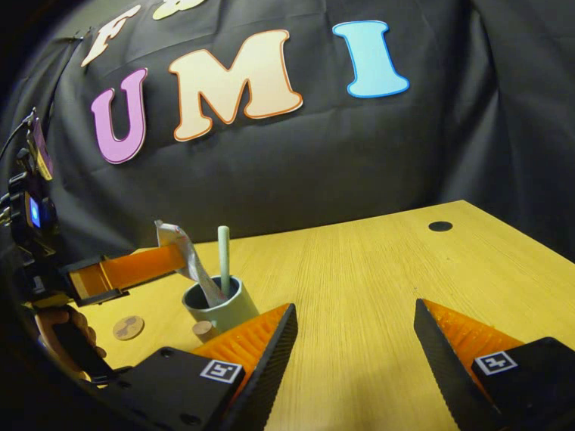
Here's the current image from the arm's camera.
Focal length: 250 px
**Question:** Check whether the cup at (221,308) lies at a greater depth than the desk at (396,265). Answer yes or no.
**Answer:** no

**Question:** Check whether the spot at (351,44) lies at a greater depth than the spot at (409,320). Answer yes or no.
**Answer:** yes

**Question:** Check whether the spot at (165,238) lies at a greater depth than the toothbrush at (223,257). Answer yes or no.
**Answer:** no

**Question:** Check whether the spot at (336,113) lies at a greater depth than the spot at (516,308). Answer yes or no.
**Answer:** yes

